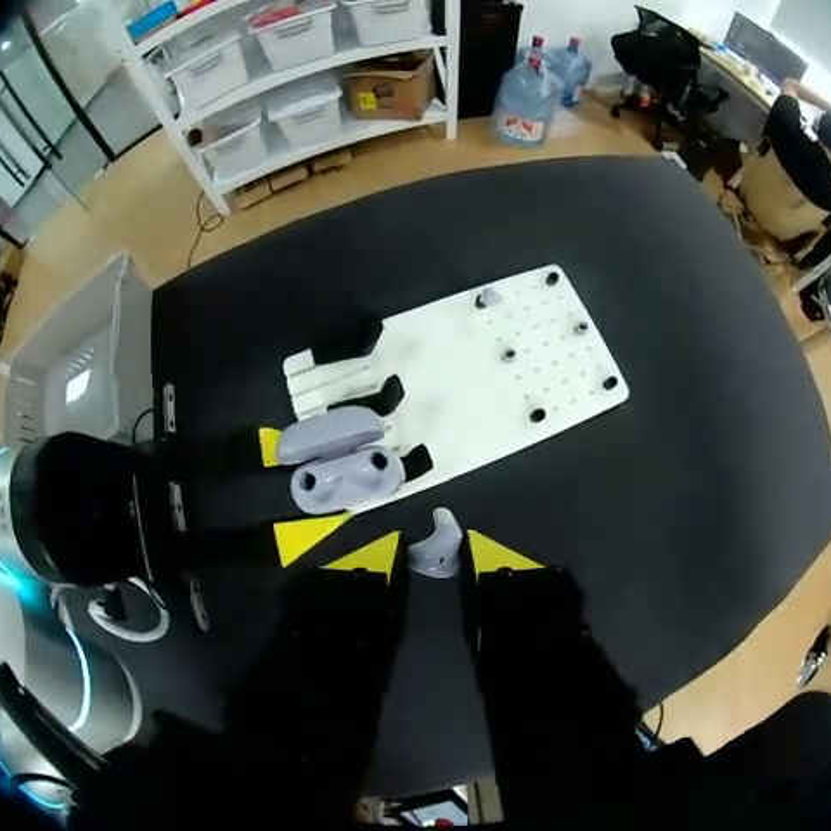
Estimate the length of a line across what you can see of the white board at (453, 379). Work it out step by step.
Real size ≈ 15.4 cm
Endpoints: (425, 307), (485, 462)
Size in pixels = sqrt((485 - 425)^2 + (462 - 307)^2) = 166 px
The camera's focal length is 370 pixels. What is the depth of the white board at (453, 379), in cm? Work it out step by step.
Depth = focal length * real size / size in pixels = 370 * 15.4 / 166 = 34.3 cm
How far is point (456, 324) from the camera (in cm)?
33.6
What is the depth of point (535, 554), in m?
0.290
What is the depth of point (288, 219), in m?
1.302
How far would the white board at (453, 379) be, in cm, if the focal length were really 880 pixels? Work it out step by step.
Depth = focal length * real size / size in pixels = 880 * 15.4 / 166 = 81.6 cm
